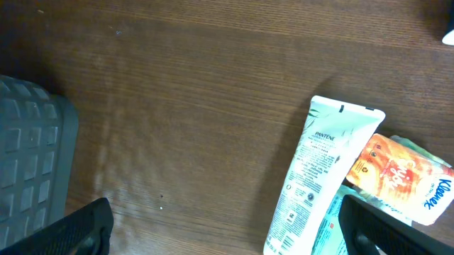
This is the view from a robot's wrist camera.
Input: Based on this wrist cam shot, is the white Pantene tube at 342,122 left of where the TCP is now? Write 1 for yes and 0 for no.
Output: 0
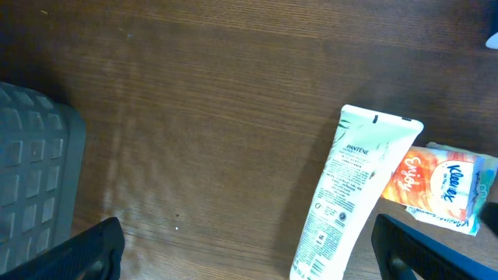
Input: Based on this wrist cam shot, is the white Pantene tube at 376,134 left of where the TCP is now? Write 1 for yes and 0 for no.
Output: 0
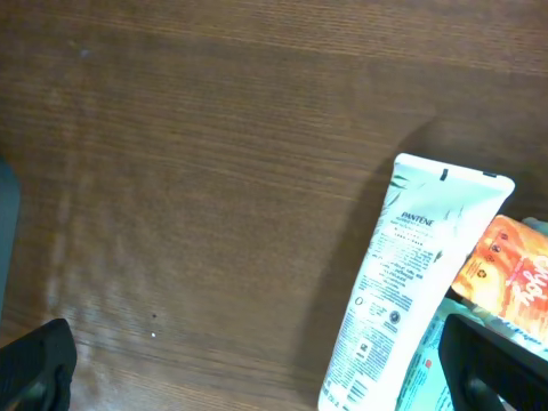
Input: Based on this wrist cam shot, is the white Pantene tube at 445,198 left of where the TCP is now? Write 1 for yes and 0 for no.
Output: 0
